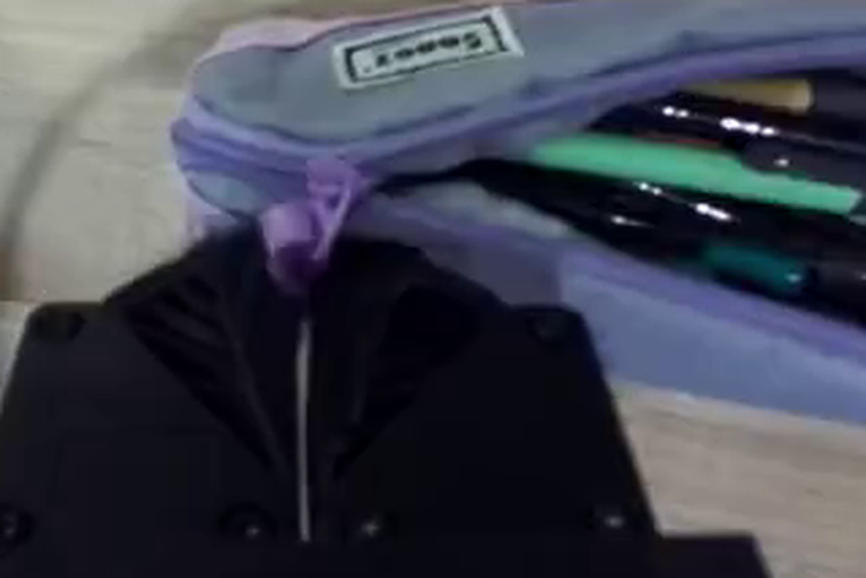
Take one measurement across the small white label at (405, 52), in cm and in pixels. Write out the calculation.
Physical size ~ 4.0 cm
Endpoints: (334, 67), (512, 30)
Size in the image = sqrt((512 - 334)**2 + (67 - 30)**2) = 182 px
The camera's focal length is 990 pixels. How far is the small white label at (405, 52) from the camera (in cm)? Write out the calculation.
Distance = focal length * physical size / size in the image = 990 * 4.0 / 182 = 21.8 cm
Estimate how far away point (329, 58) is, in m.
0.22
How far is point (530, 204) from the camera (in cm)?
23.5
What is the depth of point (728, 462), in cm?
27.6
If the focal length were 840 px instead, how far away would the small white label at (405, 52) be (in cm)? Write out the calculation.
Distance = focal length * physical size / size in the image = 840 * 4.0 / 182 = 18.5 cm
